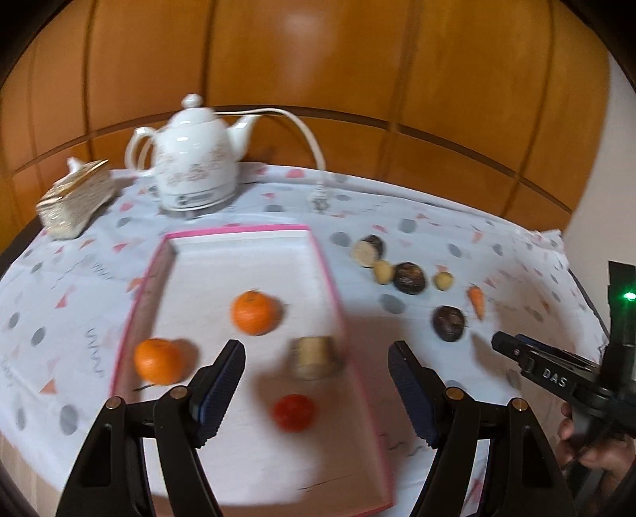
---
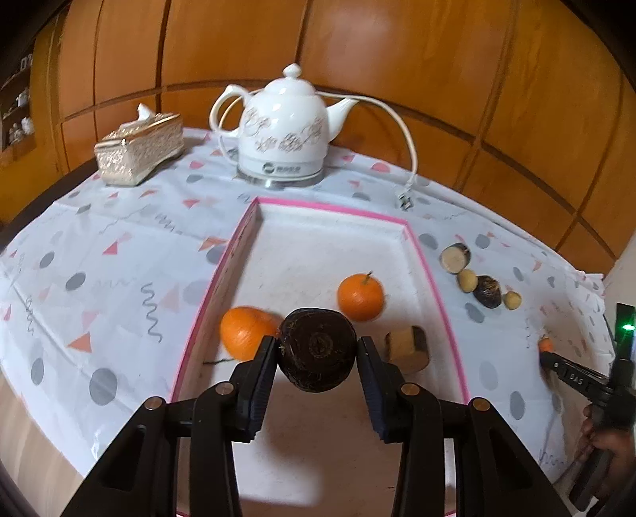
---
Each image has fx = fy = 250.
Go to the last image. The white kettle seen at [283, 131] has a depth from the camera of 0.297 m.
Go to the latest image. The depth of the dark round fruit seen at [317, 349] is 0.107 m.
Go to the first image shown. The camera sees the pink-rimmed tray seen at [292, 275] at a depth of 0.274 m.
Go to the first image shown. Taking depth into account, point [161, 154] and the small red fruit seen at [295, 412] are 0.382 m apart.
